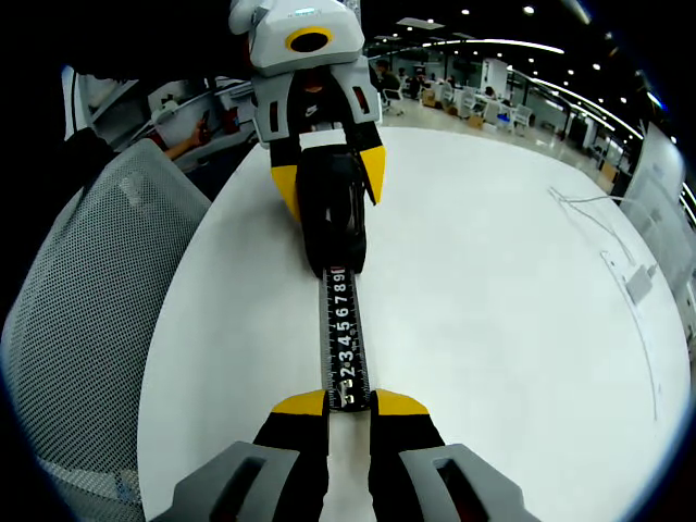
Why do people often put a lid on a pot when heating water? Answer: A lid keeps the heat in, so the water boils faster.
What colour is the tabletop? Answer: The tabletop is white.
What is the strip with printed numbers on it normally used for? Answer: Measuring lengths
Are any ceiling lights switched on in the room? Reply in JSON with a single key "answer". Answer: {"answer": "yes"}
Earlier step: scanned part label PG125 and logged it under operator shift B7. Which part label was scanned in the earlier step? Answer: The part label scanned was PG125.
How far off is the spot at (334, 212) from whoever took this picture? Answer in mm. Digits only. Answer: 154
